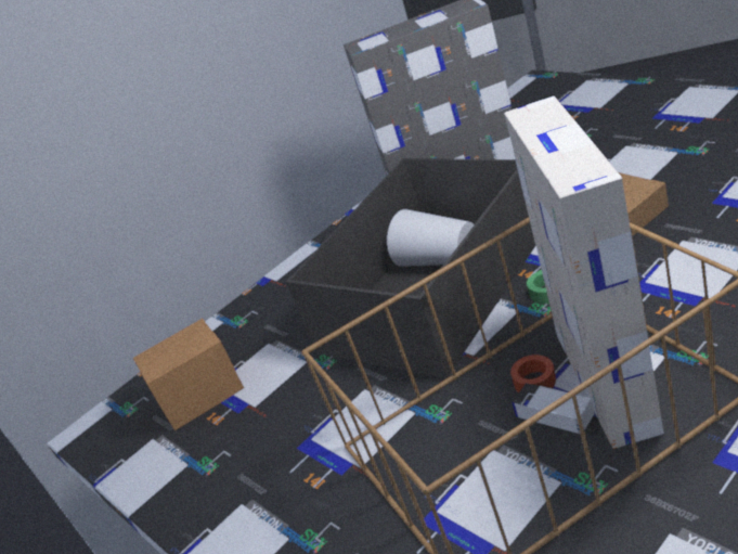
(1) How far is the box at (435, 86) from where the picture was taken? Answer in inches.
Solution: 47.0 inches
(2) I'd like the distance from the camera to the cup at (424, 237). Answer in inches.
Solution: 44.6 inches
(3) Compute the depth of the spot at pixel (158, 360) in camera coordinates. Answer in inches.
Solution: 41.6 inches
